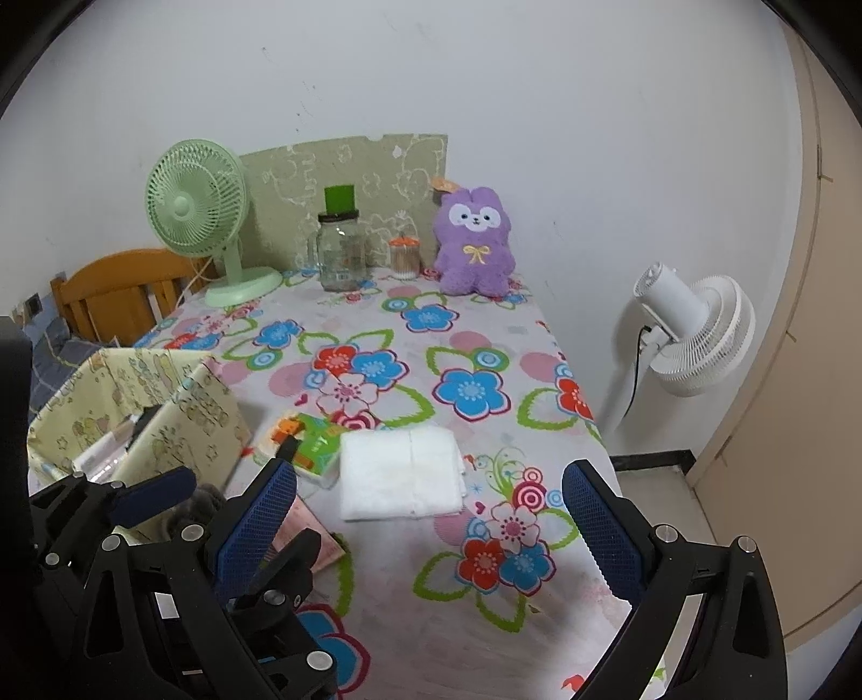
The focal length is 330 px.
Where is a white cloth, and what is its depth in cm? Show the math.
Location: (393, 472)
Endpoints: (341, 477), (463, 468)
Apparent size = √((463 - 341)² + (477 - 468)²) = 122 px
Physical size ≈ 8.9 cm
Depth = focal length × physical size / apparent size = 330 × 8.9 / 122 = 24.1 cm
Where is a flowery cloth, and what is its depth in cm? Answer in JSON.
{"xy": [489, 601], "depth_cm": 16.9}
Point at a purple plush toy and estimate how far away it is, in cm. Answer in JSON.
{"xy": [471, 224], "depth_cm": 52.0}
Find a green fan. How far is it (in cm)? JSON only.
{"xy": [195, 186], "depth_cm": 36.1}
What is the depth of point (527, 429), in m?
0.296
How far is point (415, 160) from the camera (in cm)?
54.6
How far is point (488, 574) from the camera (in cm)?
18.5
